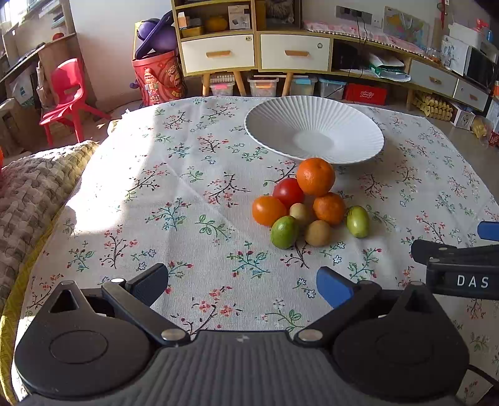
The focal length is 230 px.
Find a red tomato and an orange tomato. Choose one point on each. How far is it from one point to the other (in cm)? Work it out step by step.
Red tomato: pixel (288, 190), depth ≈ 24.5 cm
Orange tomato: pixel (267, 209), depth ≈ 23.6 cm
Difference across the image ≈ 3.1 cm
Depth difference = 24.5 - 23.6 = 0.9 cm
Distance = sqrt(difference across the image^2 + depth difference^2) = sqrt(3.1^2 + 0.9^2) = 3.2 cm
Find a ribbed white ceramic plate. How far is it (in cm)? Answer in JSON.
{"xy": [298, 127], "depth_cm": 36.1}
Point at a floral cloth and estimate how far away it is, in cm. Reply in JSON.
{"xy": [168, 189], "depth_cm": 29.2}
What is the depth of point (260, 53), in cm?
95.7
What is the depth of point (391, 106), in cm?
114.8
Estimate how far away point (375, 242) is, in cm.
22.3
